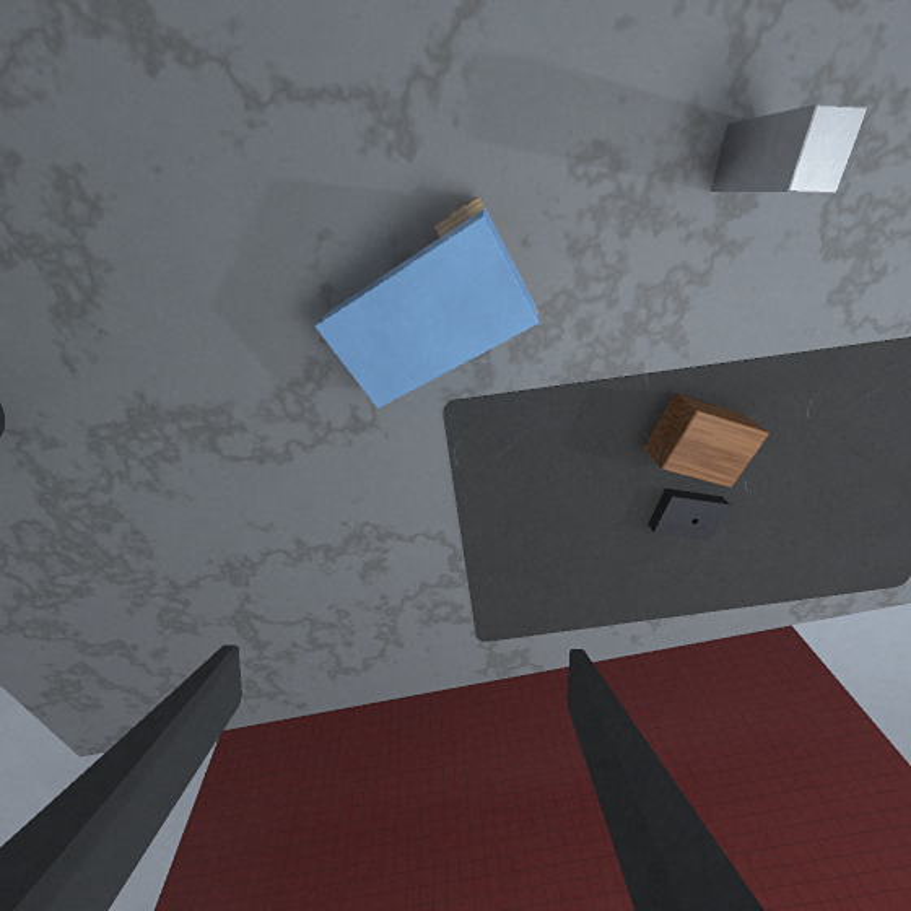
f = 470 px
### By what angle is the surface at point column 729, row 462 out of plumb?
90°

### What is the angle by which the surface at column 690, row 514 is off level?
2°

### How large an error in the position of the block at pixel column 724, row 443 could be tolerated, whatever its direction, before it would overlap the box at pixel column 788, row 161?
15.8 centimetres

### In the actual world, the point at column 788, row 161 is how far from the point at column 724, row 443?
21.2 centimetres

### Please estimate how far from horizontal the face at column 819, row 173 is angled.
0°

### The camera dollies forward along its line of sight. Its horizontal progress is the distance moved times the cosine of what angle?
60°

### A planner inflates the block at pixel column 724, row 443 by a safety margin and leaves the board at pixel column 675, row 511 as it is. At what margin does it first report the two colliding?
3.2 centimetres

